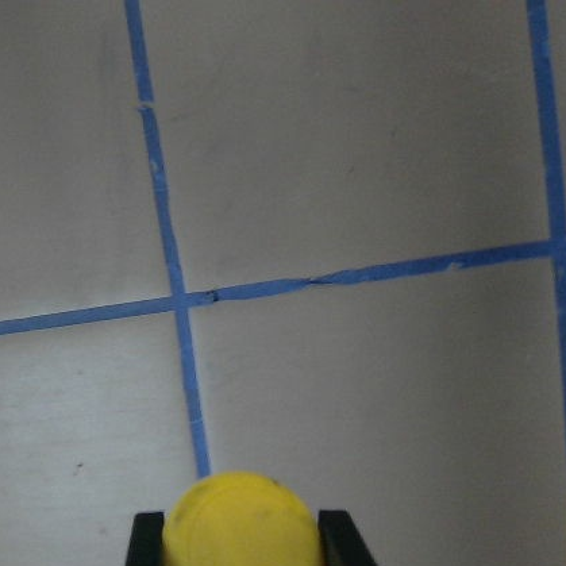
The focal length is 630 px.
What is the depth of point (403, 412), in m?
0.41
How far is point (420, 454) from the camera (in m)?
0.41
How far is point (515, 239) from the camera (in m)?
0.38
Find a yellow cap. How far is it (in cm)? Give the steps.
Location: (243, 561)
Edge pixels: (165, 560), (322, 560)
Span in pixels = 322 − 165 = 157 px
Real span ≈ 3.4 cm
Distance from the camera = focal length × real span / span in pixels = 630 × 3.4 / 157 = 13.6 cm
